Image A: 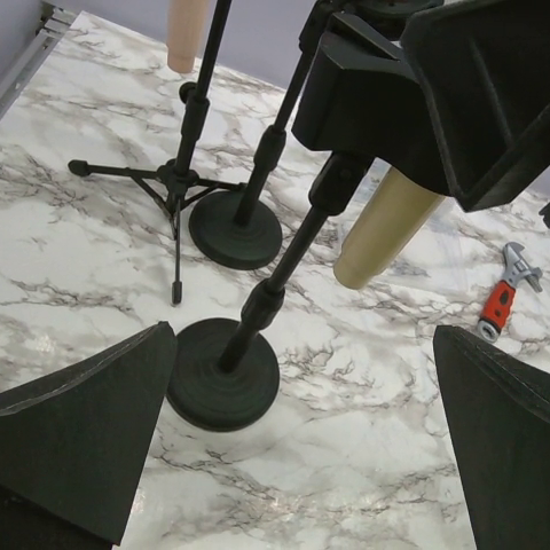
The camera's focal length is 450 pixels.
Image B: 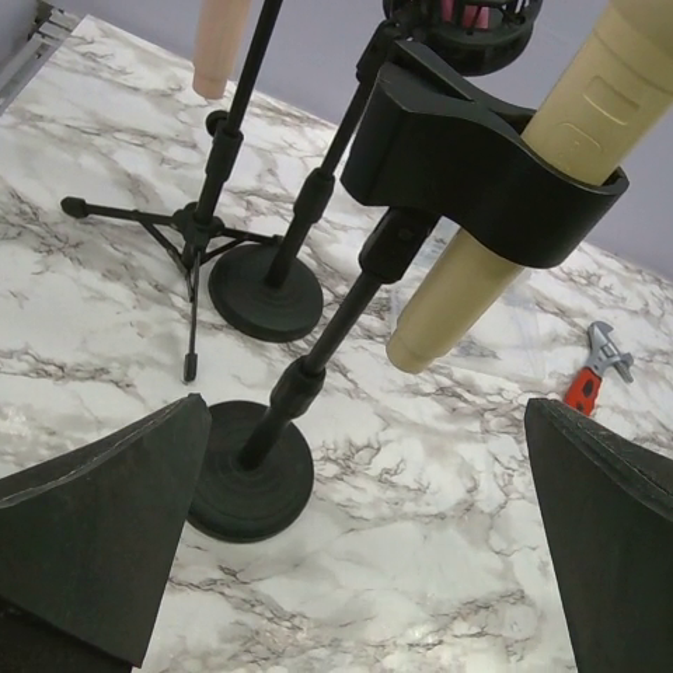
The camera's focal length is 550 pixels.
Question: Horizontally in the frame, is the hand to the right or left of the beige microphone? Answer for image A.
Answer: Left.

